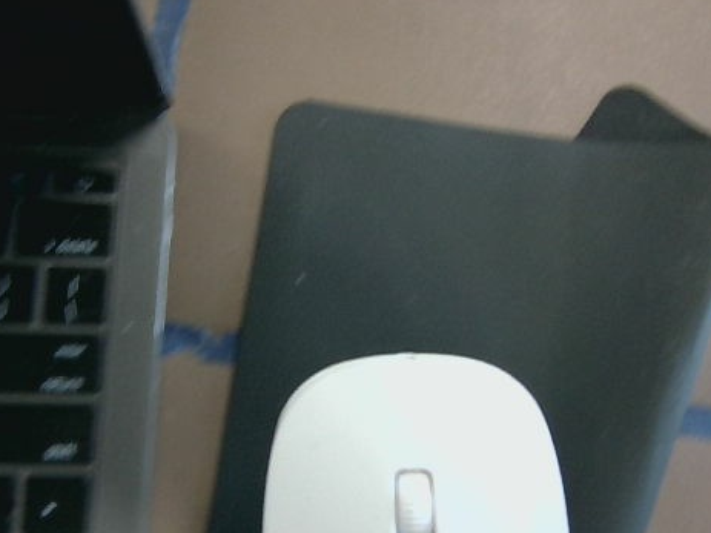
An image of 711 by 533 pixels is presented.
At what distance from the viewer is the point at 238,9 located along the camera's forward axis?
0.23 metres

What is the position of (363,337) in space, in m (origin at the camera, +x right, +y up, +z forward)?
(0.002, -0.021, 0.212)

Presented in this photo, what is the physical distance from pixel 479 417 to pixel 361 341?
0.08 m

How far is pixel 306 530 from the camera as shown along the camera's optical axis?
130mm

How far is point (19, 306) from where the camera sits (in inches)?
7.88

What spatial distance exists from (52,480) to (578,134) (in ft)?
0.61

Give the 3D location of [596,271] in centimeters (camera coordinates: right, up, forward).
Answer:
(7.5, -0.1, 22.1)

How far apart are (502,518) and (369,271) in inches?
3.95

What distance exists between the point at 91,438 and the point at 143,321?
3.5 centimetres

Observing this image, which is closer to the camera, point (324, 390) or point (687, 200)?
point (324, 390)

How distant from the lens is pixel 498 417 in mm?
135

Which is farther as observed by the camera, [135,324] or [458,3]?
[458,3]

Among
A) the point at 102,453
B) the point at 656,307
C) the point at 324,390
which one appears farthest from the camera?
the point at 656,307

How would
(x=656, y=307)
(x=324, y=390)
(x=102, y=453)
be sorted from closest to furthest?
1. (x=324, y=390)
2. (x=102, y=453)
3. (x=656, y=307)

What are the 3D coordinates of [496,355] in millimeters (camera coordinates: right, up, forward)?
(43, -27, 214)

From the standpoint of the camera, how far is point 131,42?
0.593ft

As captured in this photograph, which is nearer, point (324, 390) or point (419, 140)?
point (324, 390)

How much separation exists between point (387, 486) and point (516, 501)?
2.4 cm

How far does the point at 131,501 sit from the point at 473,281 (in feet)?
0.38

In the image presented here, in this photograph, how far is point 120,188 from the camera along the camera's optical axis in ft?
0.68

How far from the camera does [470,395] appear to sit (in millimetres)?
136

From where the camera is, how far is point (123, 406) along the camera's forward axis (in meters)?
0.20

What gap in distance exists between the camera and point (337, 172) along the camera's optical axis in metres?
0.22
